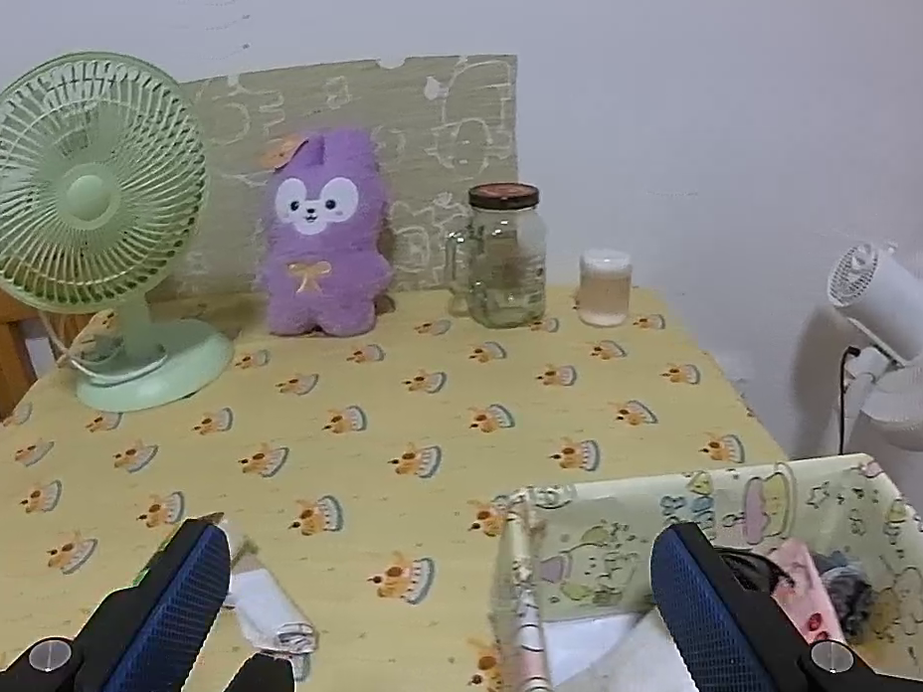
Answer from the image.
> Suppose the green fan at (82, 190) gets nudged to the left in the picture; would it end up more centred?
No.
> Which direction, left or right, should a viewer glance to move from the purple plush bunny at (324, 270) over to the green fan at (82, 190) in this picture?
Left.
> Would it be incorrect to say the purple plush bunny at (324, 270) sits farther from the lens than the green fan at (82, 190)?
No.
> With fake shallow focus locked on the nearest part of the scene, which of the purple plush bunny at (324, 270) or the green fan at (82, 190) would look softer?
The purple plush bunny.
